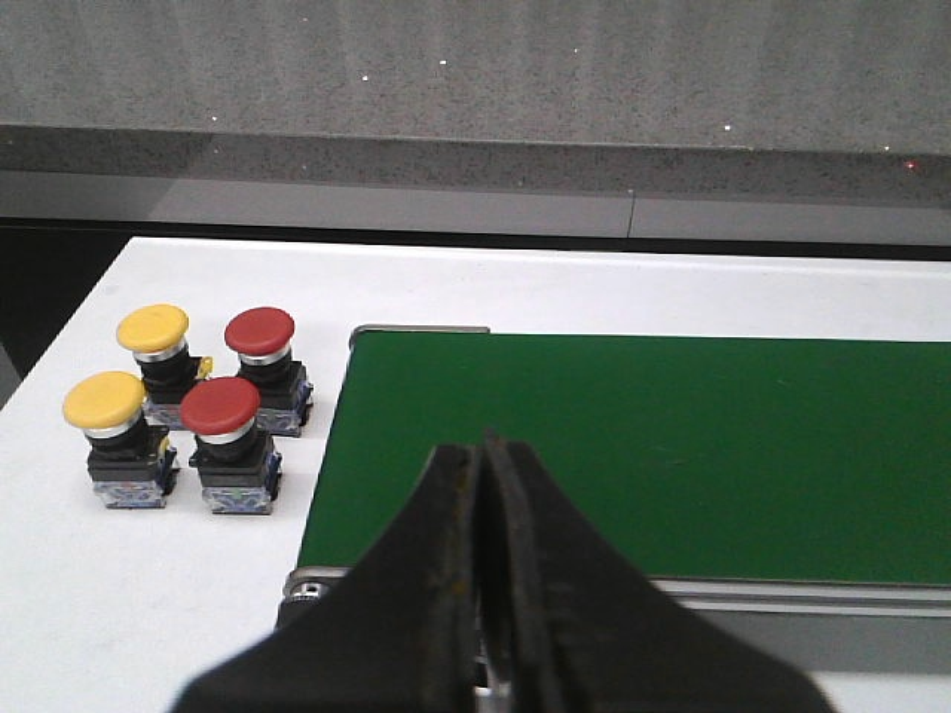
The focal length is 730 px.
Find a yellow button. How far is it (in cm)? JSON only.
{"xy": [107, 400], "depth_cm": 36.4}
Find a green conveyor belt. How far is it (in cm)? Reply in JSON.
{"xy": [728, 459], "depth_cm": 34.3}
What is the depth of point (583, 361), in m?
0.395
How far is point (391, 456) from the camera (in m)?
0.346
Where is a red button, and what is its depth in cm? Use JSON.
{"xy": [262, 330], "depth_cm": 40.5}
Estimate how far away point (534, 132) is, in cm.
54.7
